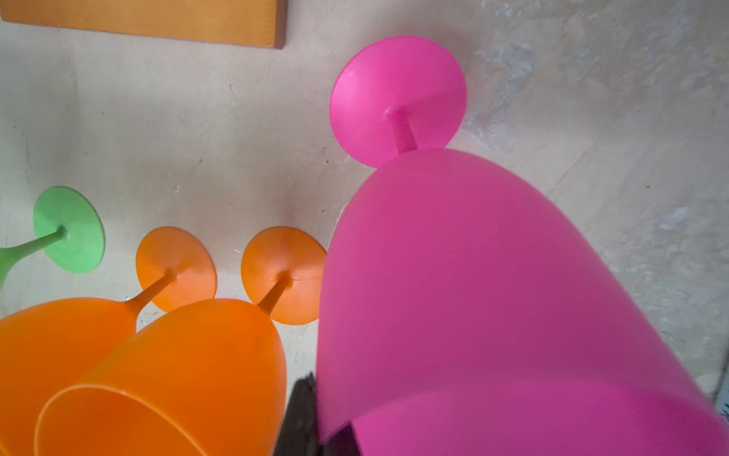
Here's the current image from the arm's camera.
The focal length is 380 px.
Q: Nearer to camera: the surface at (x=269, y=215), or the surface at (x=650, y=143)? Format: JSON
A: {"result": "surface at (x=650, y=143)"}
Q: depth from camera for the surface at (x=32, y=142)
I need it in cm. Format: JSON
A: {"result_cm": 27.9}
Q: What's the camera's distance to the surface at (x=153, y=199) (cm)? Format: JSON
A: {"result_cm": 28.0}
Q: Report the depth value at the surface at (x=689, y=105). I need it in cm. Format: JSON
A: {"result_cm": 21.8}
